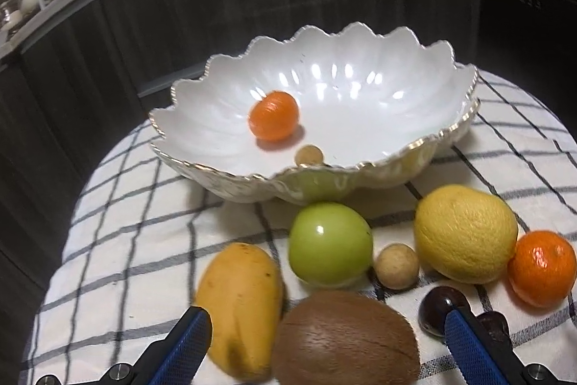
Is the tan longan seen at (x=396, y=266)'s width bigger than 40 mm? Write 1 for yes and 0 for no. 0
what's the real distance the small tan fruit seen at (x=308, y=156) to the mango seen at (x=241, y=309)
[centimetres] 12.7
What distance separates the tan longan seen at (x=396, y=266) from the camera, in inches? 6.3
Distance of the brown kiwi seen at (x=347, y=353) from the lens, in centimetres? 10.6
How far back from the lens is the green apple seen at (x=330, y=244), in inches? 6.0
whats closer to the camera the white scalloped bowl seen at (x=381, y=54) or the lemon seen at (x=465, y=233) lemon
